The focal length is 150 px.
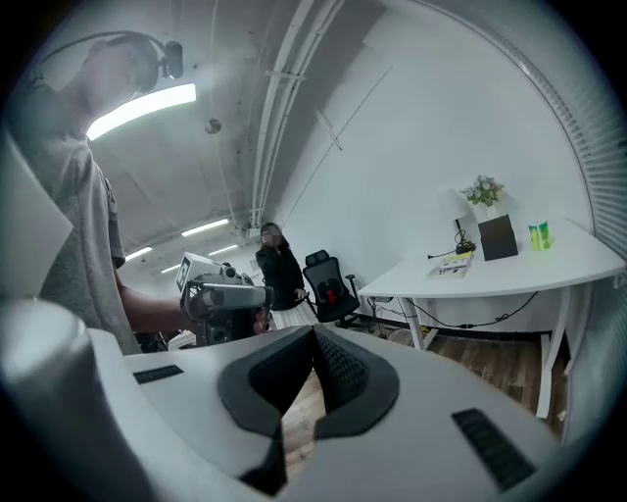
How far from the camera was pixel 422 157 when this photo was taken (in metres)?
0.765

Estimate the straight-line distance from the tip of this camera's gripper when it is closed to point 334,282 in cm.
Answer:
190.3

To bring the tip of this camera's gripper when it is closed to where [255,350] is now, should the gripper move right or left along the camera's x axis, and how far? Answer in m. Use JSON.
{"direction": "left", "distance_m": 0.023}

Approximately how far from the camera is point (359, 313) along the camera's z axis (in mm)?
2020

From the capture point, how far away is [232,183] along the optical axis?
314.6 cm

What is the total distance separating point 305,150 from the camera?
1.811m

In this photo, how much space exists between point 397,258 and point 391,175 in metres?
0.713

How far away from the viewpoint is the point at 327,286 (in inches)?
76.42

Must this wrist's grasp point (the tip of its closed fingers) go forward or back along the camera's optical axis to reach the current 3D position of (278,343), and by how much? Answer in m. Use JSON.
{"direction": "back", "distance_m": 0.030}

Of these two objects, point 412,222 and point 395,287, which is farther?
point 412,222

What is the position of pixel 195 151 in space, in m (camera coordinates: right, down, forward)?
(-2.171, -1.853, 1.951)

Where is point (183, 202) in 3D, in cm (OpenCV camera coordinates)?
(-307.7, -118.8, 271.9)

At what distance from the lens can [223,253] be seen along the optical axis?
4.639 m

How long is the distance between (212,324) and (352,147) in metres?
1.598

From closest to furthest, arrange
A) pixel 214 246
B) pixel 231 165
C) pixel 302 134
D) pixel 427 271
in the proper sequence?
pixel 427 271 < pixel 302 134 < pixel 231 165 < pixel 214 246

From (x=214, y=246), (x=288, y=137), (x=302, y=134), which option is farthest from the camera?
(x=214, y=246)

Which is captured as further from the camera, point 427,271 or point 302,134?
point 302,134

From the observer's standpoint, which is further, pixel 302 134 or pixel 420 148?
pixel 302 134

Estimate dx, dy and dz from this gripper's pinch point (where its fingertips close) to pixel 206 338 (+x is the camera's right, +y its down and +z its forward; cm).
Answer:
(-14.9, 7.1, 6.2)

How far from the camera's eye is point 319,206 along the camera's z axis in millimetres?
2002

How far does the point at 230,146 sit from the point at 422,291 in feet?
11.582

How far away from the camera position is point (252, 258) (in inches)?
190.49

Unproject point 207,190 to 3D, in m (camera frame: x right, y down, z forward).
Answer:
(-2.515, -1.460, 2.883)

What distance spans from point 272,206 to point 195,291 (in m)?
3.851

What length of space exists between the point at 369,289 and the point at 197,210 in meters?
4.289

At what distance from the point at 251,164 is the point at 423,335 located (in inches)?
148.80

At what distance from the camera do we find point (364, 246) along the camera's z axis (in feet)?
5.041
